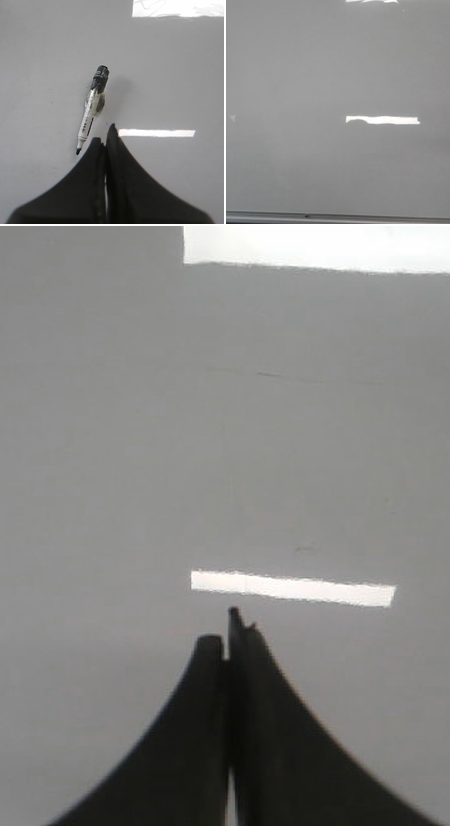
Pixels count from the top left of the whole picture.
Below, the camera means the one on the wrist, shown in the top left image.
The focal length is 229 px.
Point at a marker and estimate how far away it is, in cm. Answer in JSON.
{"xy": [90, 111], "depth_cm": 34.0}
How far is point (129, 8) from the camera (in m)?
0.401
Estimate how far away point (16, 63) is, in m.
0.378
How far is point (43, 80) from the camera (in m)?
0.373
